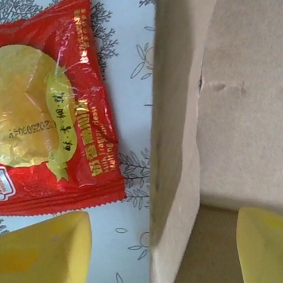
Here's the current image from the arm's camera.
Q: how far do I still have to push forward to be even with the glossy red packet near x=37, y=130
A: roughly 0.06 meters
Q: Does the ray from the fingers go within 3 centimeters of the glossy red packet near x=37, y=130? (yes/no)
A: no
